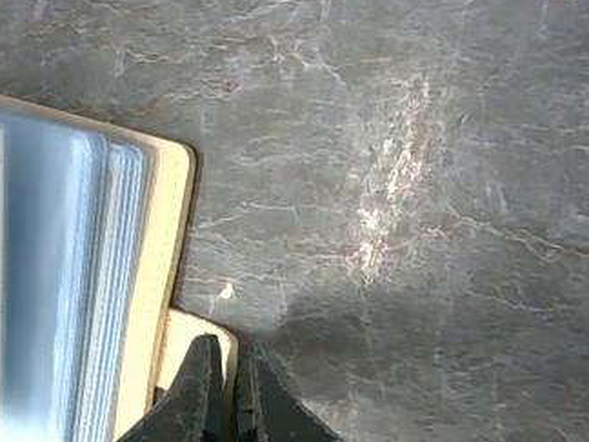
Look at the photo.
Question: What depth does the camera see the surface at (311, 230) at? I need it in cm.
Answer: About 16.1 cm

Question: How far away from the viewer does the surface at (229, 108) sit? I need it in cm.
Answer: About 16.8 cm

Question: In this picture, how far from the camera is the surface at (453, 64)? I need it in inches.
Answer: About 5.7 in

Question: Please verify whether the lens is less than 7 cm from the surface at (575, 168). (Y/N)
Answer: N

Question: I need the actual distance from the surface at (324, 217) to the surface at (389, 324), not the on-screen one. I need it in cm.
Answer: About 2.7 cm

